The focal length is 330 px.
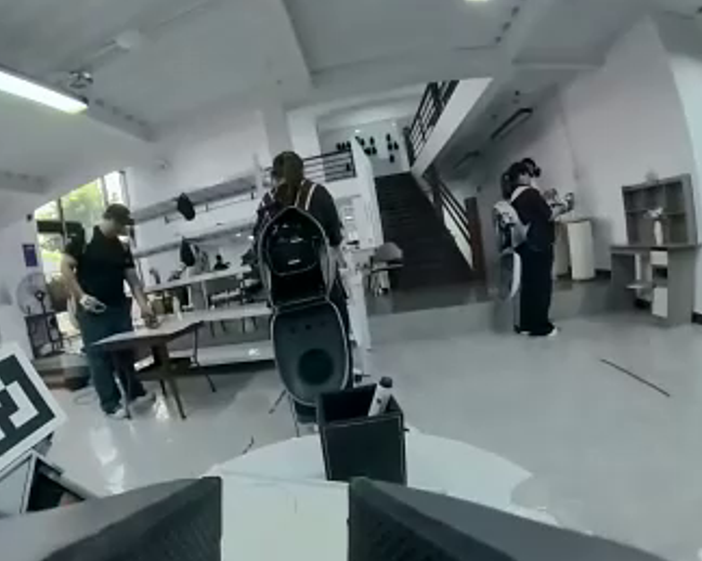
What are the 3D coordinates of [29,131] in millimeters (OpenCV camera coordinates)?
(-3041, -1622, 2167)

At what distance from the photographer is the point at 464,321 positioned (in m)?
3.275

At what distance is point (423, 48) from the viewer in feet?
9.493

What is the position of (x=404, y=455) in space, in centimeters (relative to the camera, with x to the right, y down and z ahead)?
(6.1, 18.0, 31.6)

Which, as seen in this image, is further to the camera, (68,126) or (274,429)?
(68,126)

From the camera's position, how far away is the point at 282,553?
0.197 meters

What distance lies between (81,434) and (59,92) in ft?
8.389

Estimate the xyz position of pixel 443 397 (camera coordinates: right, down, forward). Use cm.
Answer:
(60.0, 72.4, 200.3)

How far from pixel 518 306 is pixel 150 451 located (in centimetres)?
315.1

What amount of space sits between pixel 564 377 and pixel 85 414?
12.331 ft

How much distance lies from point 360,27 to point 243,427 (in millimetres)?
3166

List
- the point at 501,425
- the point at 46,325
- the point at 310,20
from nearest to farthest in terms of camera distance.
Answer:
the point at 501,425 → the point at 310,20 → the point at 46,325

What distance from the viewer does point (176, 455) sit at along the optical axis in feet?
5.034

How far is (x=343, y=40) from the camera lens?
255.8 cm

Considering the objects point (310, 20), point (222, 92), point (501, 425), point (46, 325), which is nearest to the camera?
point (501, 425)

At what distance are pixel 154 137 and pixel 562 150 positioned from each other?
488.4cm

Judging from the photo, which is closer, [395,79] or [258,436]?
[258,436]

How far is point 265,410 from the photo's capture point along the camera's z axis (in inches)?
80.84

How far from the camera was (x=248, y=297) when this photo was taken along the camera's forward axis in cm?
357.6

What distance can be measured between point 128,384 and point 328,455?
261.2cm

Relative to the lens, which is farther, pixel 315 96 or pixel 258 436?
pixel 315 96

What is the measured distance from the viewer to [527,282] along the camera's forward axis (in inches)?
111.69

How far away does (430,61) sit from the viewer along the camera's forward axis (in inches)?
118.91
